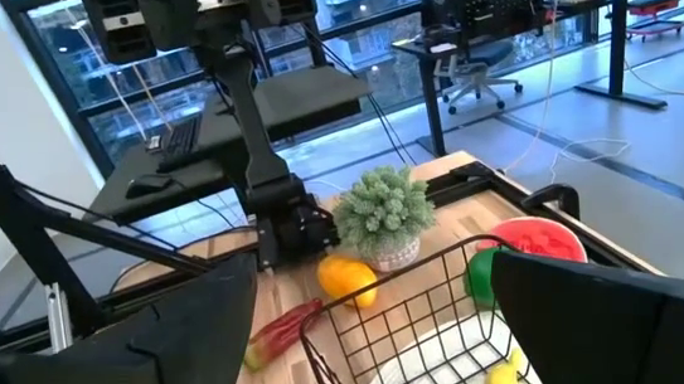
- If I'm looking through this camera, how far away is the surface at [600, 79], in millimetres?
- 3443 millimetres
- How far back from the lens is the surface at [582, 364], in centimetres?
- 7.4 centimetres
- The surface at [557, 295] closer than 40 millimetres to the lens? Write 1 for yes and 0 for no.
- 0
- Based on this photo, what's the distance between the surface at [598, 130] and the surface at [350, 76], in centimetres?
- 230.3 centimetres
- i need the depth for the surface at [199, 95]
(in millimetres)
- 3514 millimetres
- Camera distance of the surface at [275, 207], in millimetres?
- 664 millimetres
